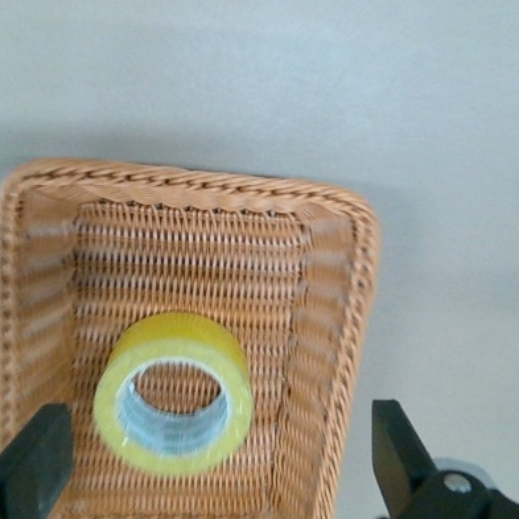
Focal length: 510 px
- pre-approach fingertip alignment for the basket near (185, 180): 3.1 centimetres left, 6.8 centimetres up
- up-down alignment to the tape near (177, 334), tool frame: 4.2 centimetres down
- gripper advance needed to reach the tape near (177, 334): 19.6 centimetres
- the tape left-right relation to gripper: Left
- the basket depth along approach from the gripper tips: 16.4 centimetres
